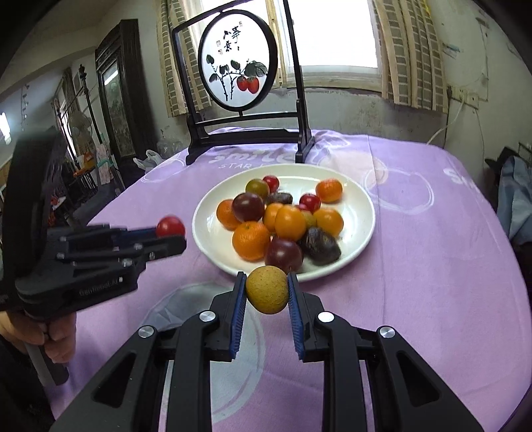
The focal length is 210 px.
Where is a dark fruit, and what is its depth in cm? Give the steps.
Location: (248, 206)
Opposite edges: (231, 208), (264, 206)
Span in pixels = √((264 − 231)² + (208 − 206)²) = 33 px
True span ≈ 4.0 cm
Distance from the camera = focal length × true span / span in pixels = 210 × 4.0 / 33 = 25.5 cm
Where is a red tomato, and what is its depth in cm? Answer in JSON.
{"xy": [170, 225], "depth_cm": 16.2}
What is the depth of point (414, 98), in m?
0.547
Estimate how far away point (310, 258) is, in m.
0.214
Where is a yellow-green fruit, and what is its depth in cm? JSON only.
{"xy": [266, 285], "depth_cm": 10.5}
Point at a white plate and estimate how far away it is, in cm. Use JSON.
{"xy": [298, 179], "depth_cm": 35.8}
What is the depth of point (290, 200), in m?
0.297
